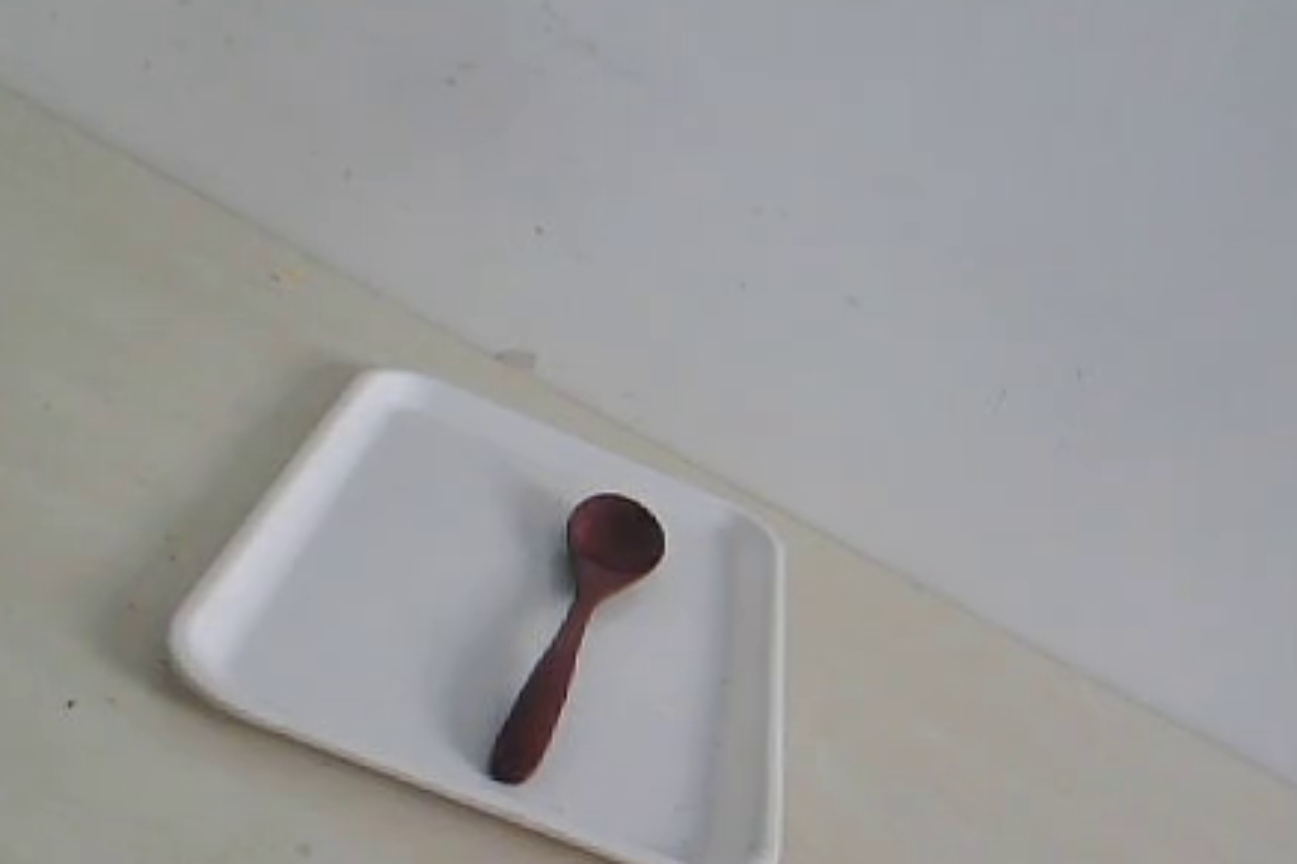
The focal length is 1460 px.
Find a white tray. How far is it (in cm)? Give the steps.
Position in the image: (372, 622)
Edge pixels: (253, 516), (779, 720)
Size in the image = sqrt((779 - 253)**2 + (720 - 516)**2) = 564 px
Physical size ~ 19.4 cm
Depth = focal length * physical size / size in the image = 1460 * 19.4 / 564 = 50.2 cm
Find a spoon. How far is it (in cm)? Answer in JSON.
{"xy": [615, 538], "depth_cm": 57.4}
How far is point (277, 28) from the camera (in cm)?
66.9
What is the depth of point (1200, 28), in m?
0.556
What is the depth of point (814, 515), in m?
0.696
